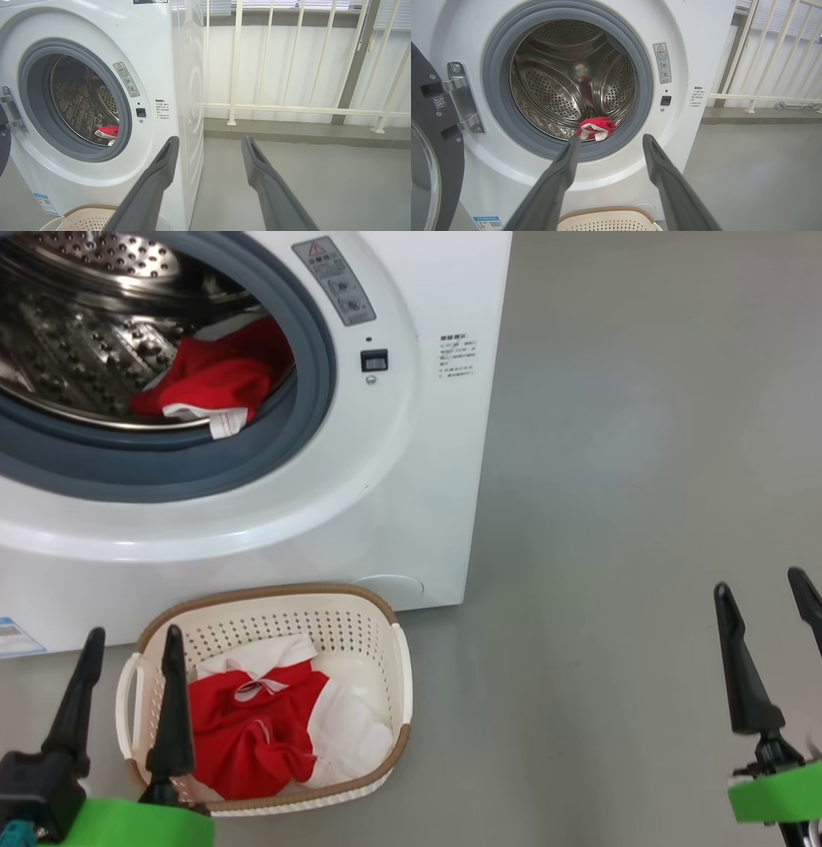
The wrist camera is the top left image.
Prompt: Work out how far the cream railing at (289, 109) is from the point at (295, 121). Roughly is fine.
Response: 22 centimeters

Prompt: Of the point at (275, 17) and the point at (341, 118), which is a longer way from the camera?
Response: The point at (341, 118)

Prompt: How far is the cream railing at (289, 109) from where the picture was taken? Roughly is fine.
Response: 121 centimeters

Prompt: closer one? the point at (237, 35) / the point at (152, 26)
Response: The point at (152, 26)

